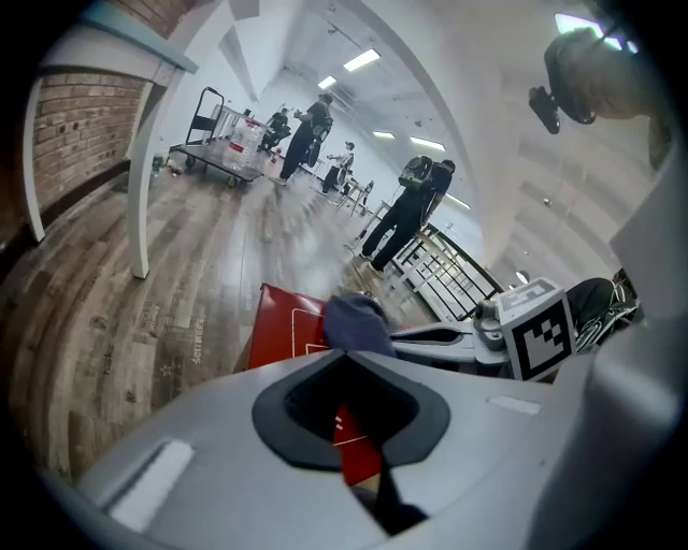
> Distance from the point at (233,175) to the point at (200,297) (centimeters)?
138.0
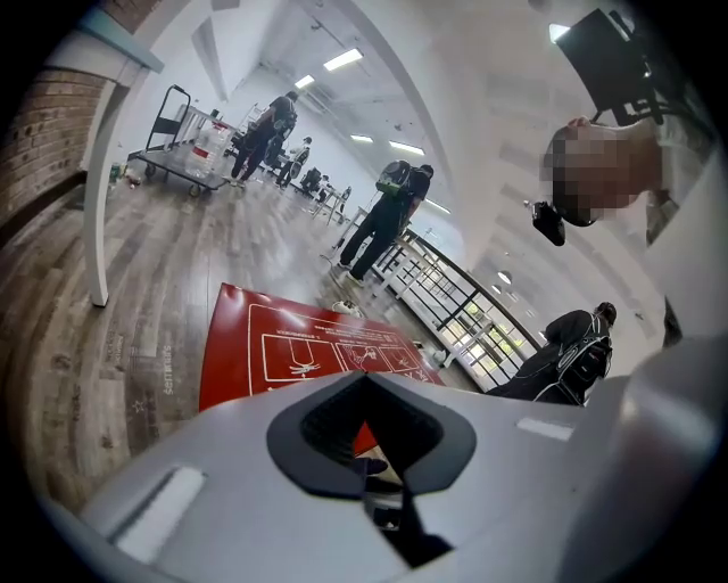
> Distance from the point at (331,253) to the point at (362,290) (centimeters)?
78.2
